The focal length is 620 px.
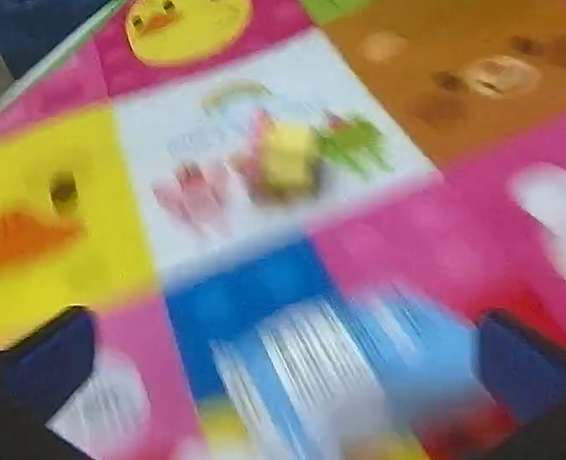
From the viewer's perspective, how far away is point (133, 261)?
0.400m

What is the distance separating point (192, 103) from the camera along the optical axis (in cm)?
49.5

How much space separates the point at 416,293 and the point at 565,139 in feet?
0.541

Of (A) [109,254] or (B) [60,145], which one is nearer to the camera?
(A) [109,254]

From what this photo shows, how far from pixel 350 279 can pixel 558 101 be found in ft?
0.704

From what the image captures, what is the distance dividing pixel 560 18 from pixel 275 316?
0.344 m

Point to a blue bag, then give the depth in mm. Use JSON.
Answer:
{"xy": [44, 1], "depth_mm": 1268}

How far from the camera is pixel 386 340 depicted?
0.885 feet

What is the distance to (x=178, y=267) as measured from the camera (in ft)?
1.280

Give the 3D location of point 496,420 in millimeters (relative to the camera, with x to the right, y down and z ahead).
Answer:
(98, 90, 269)

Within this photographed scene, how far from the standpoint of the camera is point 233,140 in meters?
0.460

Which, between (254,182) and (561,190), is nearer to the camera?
(561,190)

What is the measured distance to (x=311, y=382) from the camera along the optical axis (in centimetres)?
26.4

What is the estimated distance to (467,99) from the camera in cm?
44.7

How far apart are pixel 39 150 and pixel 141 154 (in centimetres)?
9.1

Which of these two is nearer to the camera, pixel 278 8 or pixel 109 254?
pixel 109 254

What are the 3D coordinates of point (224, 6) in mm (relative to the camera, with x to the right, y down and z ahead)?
(-55, -210, 564)

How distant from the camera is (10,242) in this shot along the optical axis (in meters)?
0.423
